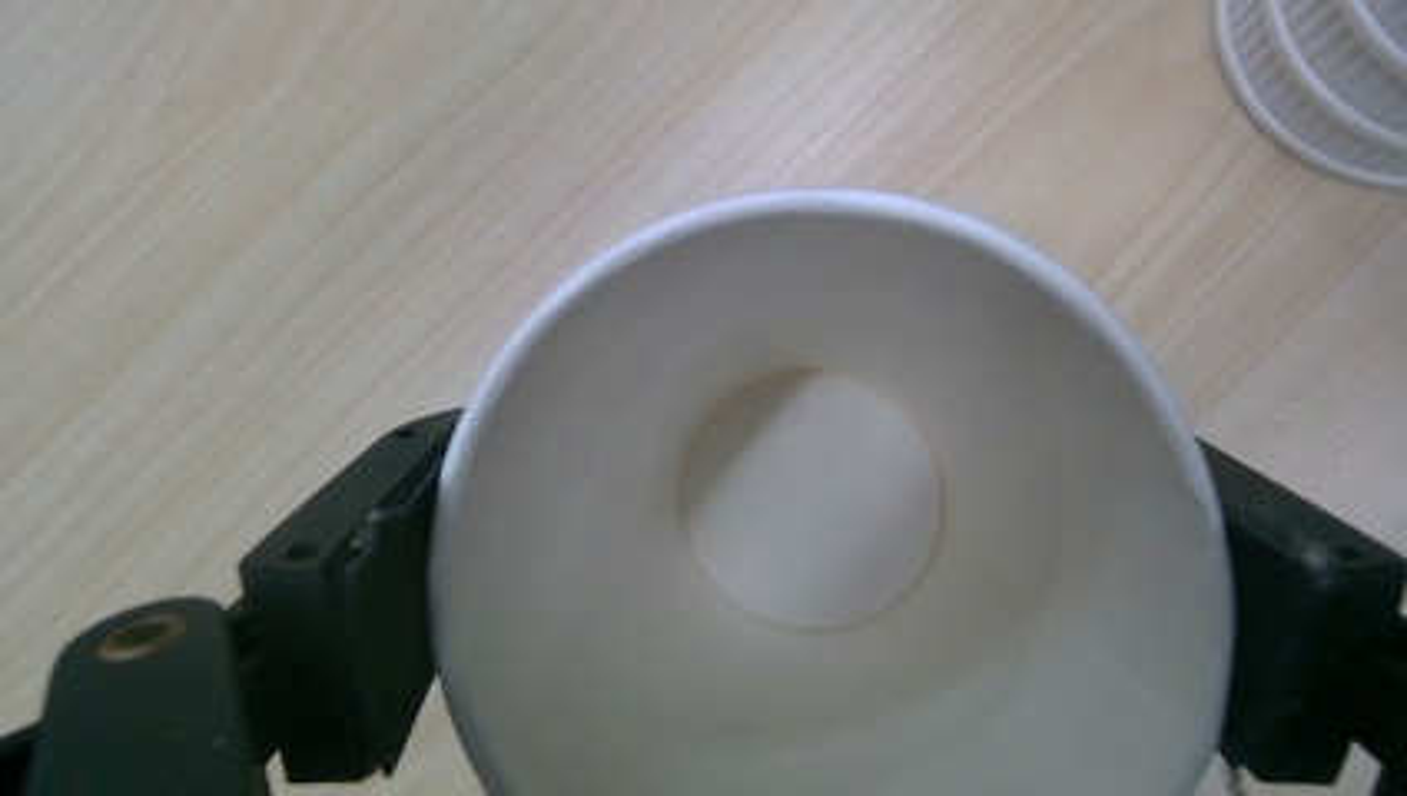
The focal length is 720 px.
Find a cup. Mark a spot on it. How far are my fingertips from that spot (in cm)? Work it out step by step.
Where the fingertips would meet: at (765, 446), depth ~ 11.4 cm
Cup: at (831, 532), depth ~ 12.3 cm
Ahead = object depth - fingertip depth = 12.3 - 11.4 = 0.9 cm
Right of the fingertips ~ 1.2 cm
Down from the fingertips ~ 1.5 cm
Straight-line distance = sqrt(ahead**2 + right**2 + down**2) = sqrt(0.9**2 + 1.2**2 + 1.5**2) = 2.1 cm
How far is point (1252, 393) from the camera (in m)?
0.156
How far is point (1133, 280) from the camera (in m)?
0.159
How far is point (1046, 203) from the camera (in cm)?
16.2
